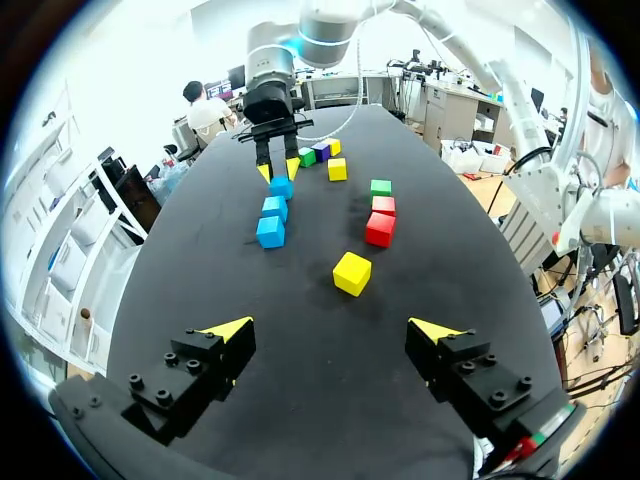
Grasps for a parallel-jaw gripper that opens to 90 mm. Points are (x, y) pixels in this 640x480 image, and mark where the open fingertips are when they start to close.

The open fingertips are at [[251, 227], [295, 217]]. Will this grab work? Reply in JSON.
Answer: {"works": false, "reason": "slips"}

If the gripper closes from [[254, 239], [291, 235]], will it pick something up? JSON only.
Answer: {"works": true}

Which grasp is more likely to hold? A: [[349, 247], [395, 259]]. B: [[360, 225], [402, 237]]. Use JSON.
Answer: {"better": "B", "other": "misses"}

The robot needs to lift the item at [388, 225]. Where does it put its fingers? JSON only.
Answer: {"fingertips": [[363, 222], [401, 228]]}

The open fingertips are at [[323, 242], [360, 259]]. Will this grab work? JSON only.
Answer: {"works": false, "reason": "slips"}

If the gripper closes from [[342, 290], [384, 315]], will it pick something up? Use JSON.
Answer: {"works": false, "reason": "finger_hits_object"}

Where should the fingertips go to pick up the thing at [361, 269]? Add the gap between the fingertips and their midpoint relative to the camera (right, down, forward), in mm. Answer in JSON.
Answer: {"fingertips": [[332, 268], [373, 289]], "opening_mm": 53, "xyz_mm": [26, 38, 233]}

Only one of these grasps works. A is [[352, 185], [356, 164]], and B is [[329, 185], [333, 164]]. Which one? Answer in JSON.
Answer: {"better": "B", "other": "misses"}

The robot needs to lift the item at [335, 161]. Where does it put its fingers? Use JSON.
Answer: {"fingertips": [[323, 174], [351, 173]]}

